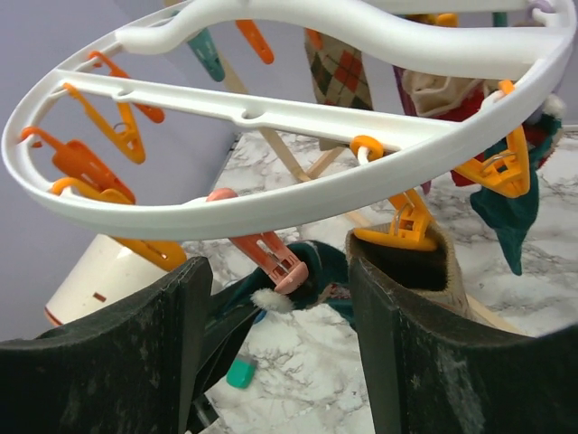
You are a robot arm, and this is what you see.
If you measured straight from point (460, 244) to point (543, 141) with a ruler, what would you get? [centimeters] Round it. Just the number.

36

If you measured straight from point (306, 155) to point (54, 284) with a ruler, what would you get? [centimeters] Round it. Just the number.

59

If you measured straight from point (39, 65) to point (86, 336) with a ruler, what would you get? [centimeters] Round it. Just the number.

76

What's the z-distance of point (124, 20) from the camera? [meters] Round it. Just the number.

0.74

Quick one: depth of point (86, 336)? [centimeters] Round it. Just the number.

7

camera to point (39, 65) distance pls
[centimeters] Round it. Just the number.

63

